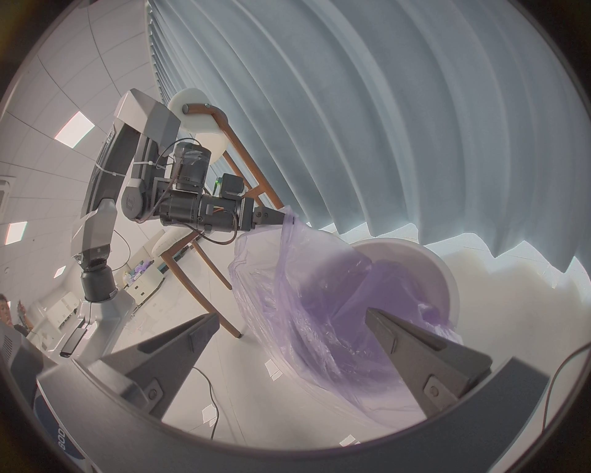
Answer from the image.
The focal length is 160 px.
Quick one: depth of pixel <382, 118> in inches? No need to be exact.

13 inches

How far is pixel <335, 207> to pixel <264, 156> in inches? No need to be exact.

18 inches

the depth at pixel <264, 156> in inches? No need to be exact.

30 inches

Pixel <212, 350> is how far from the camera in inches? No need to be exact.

22 inches

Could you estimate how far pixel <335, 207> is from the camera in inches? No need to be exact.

25 inches

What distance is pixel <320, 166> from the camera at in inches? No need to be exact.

22 inches

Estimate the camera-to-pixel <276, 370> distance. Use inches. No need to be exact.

15 inches

